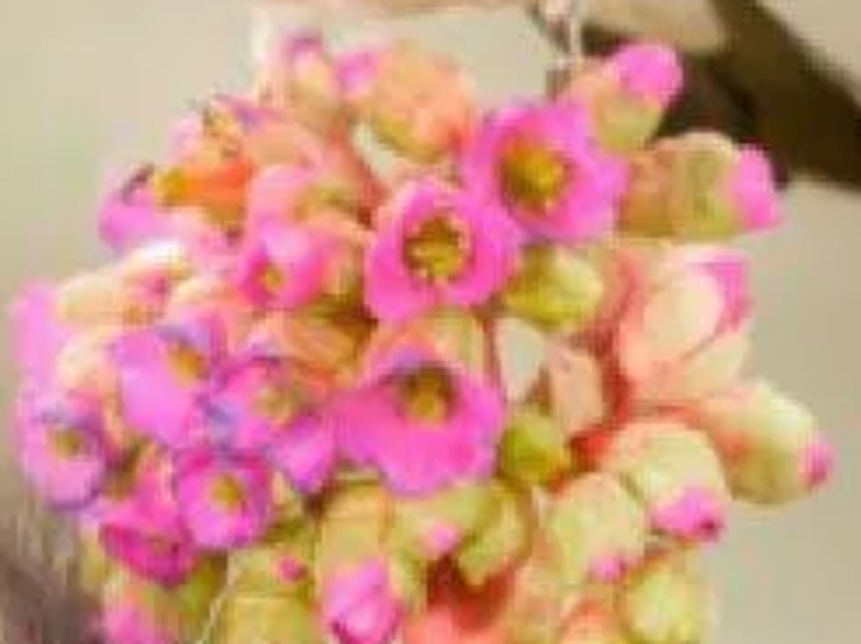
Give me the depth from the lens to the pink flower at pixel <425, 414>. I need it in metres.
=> 0.468 metres.
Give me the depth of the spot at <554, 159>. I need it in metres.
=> 0.476 metres.
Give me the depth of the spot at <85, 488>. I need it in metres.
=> 0.478 metres.
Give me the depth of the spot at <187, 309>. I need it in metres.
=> 0.473 metres.
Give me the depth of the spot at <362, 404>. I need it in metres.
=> 0.468 metres.
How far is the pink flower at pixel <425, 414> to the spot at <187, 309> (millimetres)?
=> 27 millimetres.
